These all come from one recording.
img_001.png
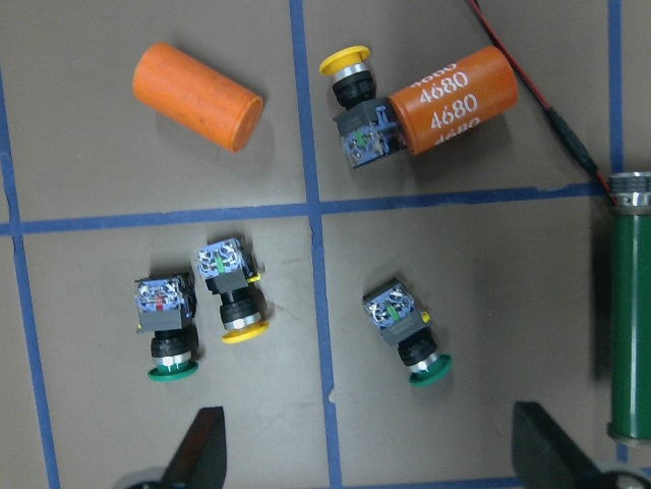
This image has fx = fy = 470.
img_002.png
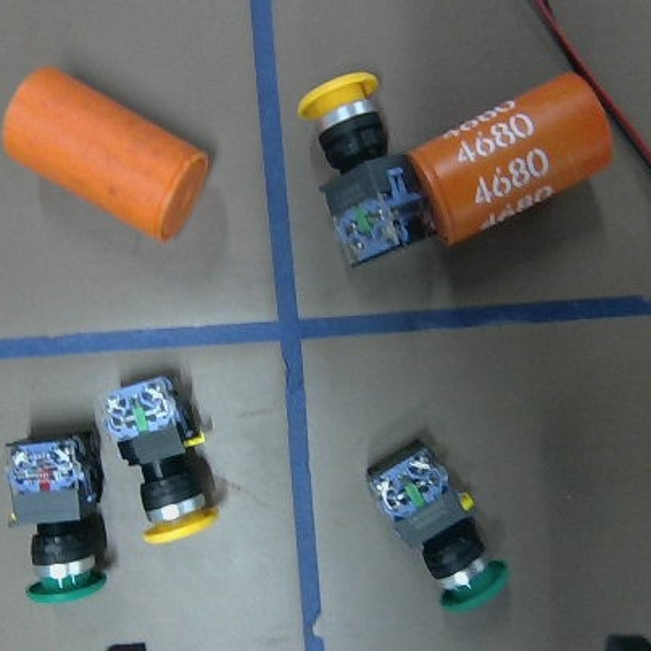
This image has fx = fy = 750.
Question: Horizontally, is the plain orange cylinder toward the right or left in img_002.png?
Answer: left

